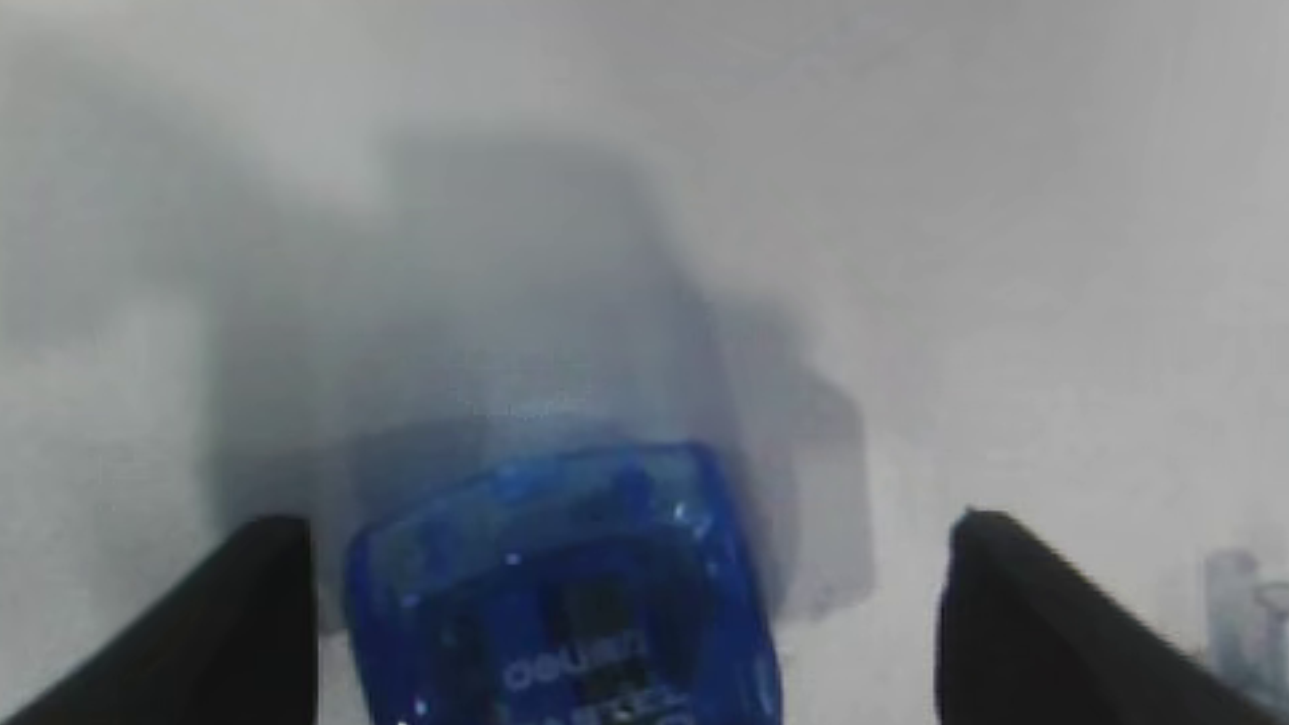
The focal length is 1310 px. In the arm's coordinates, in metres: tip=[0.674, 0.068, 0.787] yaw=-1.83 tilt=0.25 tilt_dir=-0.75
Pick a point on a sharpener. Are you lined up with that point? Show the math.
Sharpener: at (562, 694)
Spot straight below the gripper: (629, 607)
Offset right in the picture ~ -0.006 m
Offset up in the picture ~ -0.004 m
Picture right, in the arm's axes = (cos(yaw), sin(yaw)) = (cos(-1.83), sin(-1.83)) = (-0.256, -0.967)
Picture up, in the arm's axes = (-sin(yaw), cos(yaw)) = (0.967, -0.256)
Move = offset right * picture right + offset up * picture up = -0.006 * (-0.256, -0.967) + (-0.004) * (0.967, -0.256) = (-0.002, 0.007) m
New position = tip + move = (0.674, 0.068) + (-0.002, 0.007) = (0.672, 0.075) m
Length of the move = sqrt((-0.002)**2 + 0.007**2) = 0.007 m
Lined up (within 0.02 m)? 0.007 < 0.02, so yes
